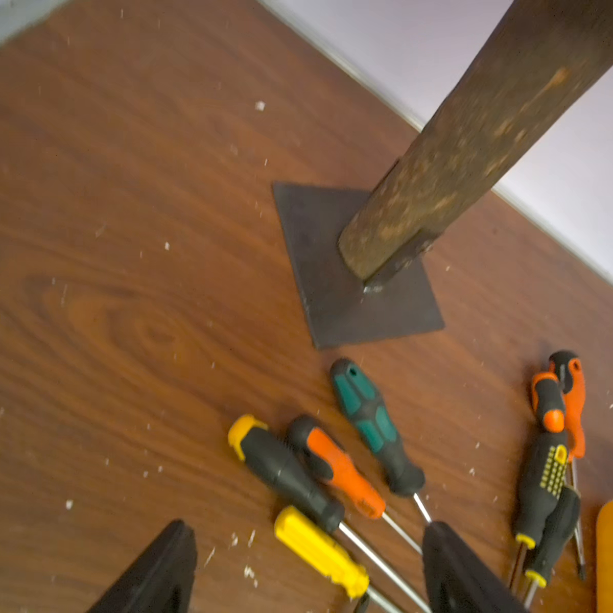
1. In the image, to point at the yellow handle, up or down for the end effector? Answer in JSON.
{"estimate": "down"}
2. how far is the yellow handle off the gripper centerline, left or right in cm? Answer in JSON. Positive means left.
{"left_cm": -0.7}
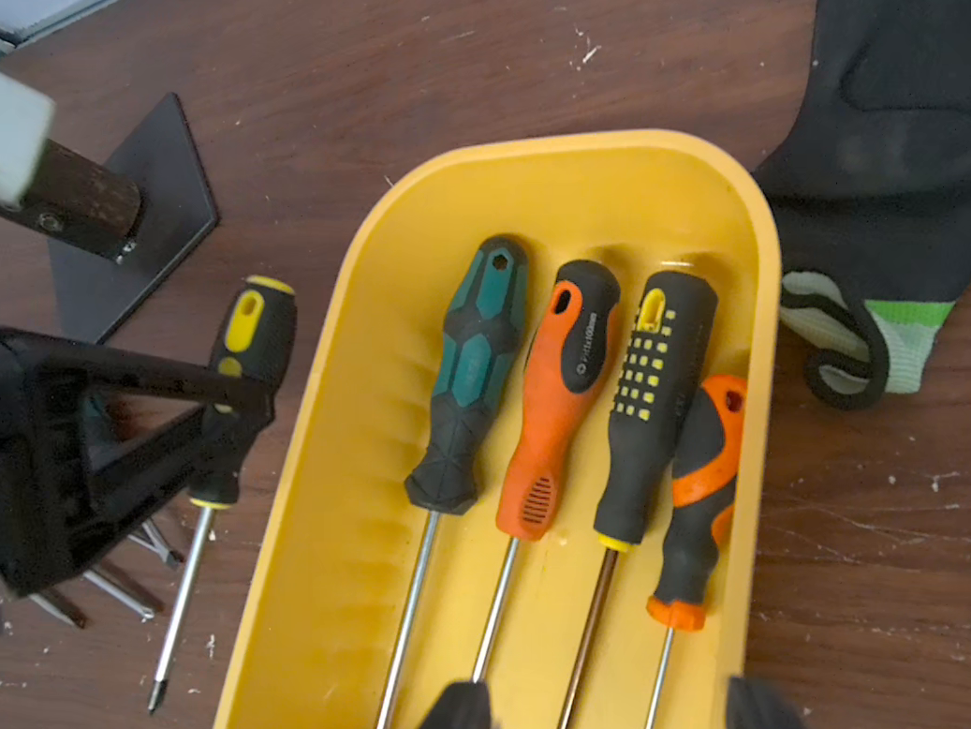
3. how far is the yellow-and-black screwdriver at pixel (259, 319) off the gripper centerline, left or right in cm? Answer in JSON. Use signs: + is left.
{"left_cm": 13.3}
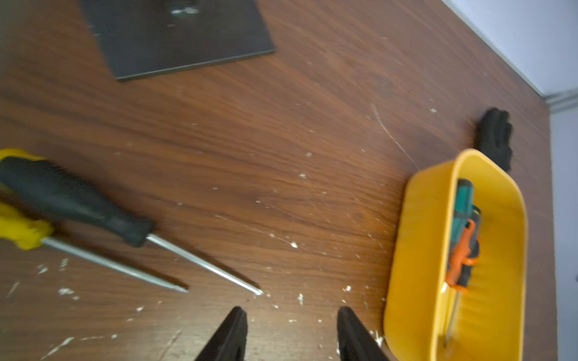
4. how far is the box at pixel (416, 250) off the gripper centerline, left or right in cm? Answer in JSON. Use signs: + is left.
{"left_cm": -13.3}
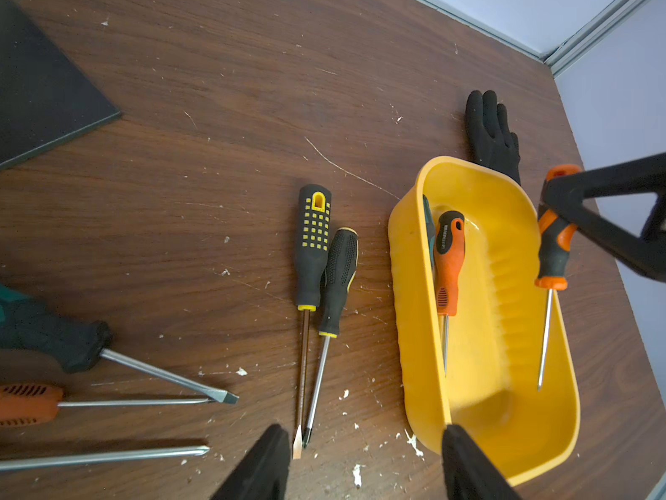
5. how far is the orange-and-black screwdriver at pixel (553, 252) off the gripper centerline, left or right in cm? Answer in JSON. Positive means left.
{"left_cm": -13.1}
